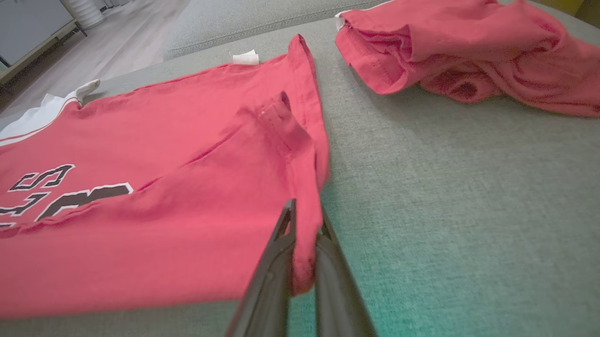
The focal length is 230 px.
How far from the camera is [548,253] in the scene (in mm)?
105

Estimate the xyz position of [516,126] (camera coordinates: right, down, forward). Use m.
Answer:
(0.141, -0.040, 0.145)

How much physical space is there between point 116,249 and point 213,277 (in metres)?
0.063

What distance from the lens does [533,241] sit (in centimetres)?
10.9

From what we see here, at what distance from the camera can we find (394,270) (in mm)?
113

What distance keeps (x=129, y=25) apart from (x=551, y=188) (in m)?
2.918

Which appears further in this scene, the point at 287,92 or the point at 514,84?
the point at 287,92

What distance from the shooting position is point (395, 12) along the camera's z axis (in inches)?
7.24

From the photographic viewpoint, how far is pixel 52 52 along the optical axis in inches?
82.37

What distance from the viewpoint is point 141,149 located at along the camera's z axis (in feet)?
0.613

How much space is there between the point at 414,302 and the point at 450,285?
0.062ft

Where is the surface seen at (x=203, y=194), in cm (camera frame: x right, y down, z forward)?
(-5.5, 0.5, 13.1)

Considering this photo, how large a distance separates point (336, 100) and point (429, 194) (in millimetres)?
102

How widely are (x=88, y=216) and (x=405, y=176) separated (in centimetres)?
19.7

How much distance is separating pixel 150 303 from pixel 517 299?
171 millimetres

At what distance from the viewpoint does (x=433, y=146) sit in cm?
14.6

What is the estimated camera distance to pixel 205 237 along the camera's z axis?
121 millimetres

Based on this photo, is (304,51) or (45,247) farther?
(304,51)

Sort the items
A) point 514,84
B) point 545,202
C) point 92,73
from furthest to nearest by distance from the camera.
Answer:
point 92,73 > point 514,84 > point 545,202

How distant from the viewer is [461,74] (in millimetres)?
151

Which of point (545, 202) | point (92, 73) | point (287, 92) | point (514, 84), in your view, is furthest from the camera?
point (92, 73)

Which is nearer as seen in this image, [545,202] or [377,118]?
[545,202]

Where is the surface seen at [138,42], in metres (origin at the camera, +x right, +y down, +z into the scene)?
(-1.192, -1.059, 1.641)
